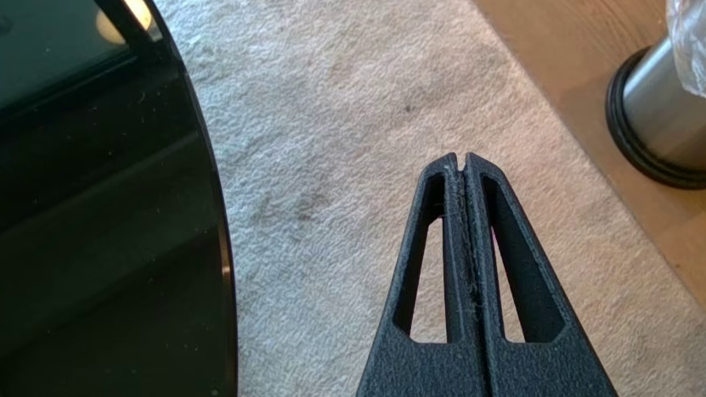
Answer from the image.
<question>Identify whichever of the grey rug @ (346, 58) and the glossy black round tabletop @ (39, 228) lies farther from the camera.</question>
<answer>the grey rug</answer>
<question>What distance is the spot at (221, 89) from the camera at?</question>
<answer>81.8 centimetres</answer>
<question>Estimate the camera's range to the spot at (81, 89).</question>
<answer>33.0 centimetres</answer>
